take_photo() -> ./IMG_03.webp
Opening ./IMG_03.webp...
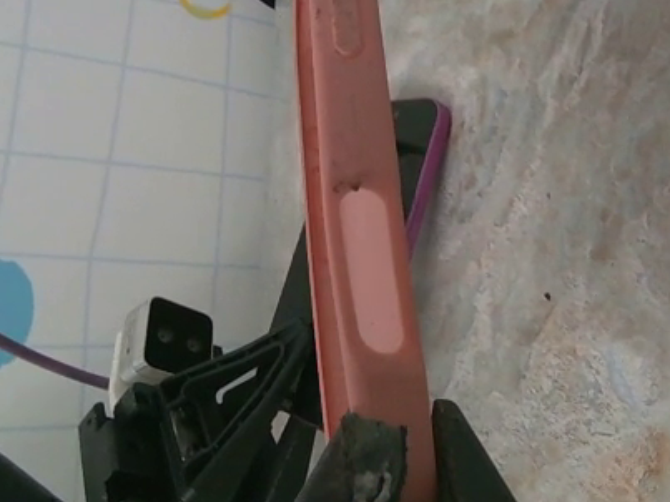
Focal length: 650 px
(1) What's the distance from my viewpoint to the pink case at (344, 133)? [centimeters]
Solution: 8.7
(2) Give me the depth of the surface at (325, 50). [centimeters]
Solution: 9.0
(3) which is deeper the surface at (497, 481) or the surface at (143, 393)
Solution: surface at (143, 393)
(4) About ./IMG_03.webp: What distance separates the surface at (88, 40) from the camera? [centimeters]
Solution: 58.6
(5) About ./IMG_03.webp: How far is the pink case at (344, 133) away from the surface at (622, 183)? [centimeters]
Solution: 12.7
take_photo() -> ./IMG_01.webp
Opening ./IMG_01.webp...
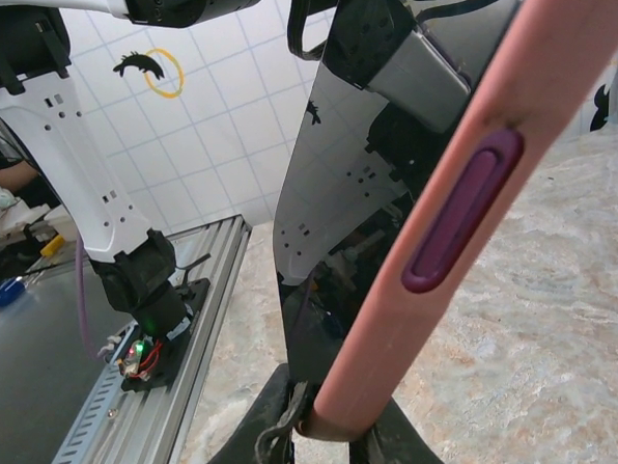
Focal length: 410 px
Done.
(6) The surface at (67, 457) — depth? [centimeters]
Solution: 42.9
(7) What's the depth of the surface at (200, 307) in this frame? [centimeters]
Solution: 58.8
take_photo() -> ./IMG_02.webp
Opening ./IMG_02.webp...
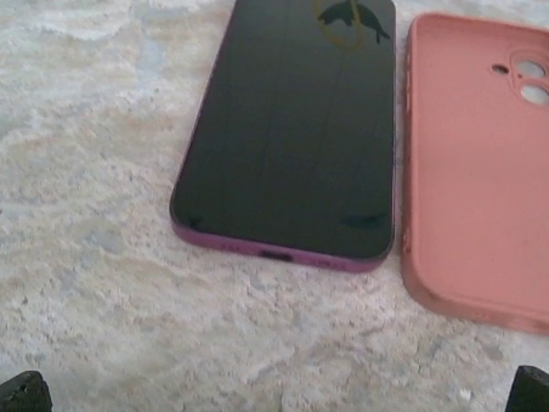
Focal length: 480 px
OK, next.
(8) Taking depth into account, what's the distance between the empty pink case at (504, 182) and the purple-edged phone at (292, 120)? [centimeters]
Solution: 8.0
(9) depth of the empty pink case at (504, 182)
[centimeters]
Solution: 17.3
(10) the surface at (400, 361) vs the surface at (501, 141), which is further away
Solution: surface at (501, 141)
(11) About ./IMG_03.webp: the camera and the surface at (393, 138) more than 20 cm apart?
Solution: No.
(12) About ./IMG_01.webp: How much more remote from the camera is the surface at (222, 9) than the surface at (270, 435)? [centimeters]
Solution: 16.1
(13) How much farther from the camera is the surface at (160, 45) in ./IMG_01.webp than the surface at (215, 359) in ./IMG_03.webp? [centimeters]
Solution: 36.5
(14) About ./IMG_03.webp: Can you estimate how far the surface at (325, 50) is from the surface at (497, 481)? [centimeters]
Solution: 5.9
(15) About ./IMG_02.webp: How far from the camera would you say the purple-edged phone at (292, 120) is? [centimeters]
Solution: 17.3
